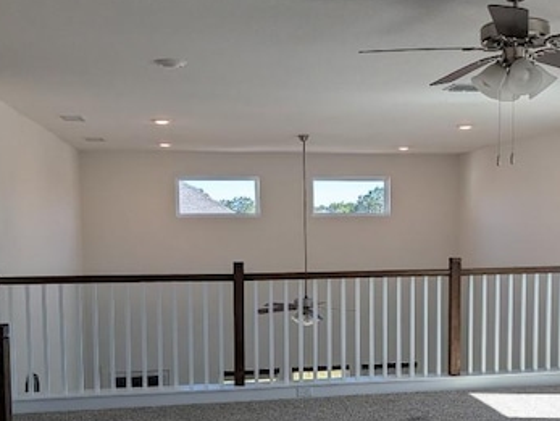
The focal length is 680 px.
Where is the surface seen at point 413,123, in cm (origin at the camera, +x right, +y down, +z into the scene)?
(130, -84, 656)

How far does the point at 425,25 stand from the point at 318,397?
9.93 feet

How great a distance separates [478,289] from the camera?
8.41m

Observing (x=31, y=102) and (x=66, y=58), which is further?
(x=31, y=102)

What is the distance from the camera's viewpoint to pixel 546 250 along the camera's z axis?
7131mm

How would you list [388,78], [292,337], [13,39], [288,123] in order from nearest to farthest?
1. [13,39]
2. [388,78]
3. [288,123]
4. [292,337]

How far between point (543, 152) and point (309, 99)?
323 centimetres

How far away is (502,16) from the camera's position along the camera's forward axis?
103 inches

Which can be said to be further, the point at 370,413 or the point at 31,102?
the point at 31,102

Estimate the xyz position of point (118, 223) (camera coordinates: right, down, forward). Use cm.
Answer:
(-209, 19, 921)

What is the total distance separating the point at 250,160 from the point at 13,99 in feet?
13.9

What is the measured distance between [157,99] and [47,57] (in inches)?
52.0

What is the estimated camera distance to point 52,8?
3243mm

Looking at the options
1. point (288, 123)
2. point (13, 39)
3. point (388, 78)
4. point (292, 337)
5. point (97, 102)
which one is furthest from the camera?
point (292, 337)

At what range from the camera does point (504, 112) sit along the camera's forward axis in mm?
5910

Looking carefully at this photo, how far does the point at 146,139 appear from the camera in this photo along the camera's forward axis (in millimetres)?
7968

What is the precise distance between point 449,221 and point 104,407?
6.07 metres

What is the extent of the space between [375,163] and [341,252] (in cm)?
134

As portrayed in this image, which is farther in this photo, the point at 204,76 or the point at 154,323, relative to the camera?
the point at 154,323

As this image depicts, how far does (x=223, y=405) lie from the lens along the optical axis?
201 inches

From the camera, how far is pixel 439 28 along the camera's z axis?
339 cm

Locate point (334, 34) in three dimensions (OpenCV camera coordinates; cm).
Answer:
(29, -89, 356)

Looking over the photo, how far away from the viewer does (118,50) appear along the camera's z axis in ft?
13.0
